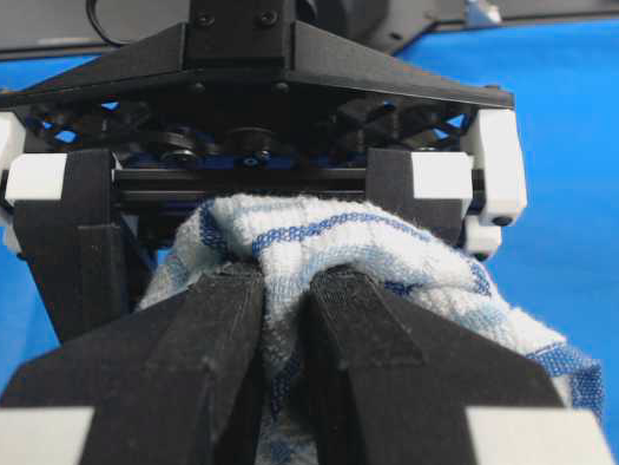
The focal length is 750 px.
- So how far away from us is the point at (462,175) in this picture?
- 18.1 centimeters.
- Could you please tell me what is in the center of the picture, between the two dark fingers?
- It is a white cloth with blue stripes.
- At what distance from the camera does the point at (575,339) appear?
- 10.5 centimeters.
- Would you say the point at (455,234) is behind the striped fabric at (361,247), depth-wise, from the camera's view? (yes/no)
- Yes.
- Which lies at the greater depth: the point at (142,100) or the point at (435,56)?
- The point at (435,56).
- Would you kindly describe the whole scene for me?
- A black gripper with white parts is pinching a white and blue striped cloth between its fingers. Behind it is a bright blue surface, with a dark object running along the top of the view.
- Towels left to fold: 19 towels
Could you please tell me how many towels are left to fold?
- There are 19 towels left to fold.
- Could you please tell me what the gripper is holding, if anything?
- The gripper is holding a white cloth with blue stripes.
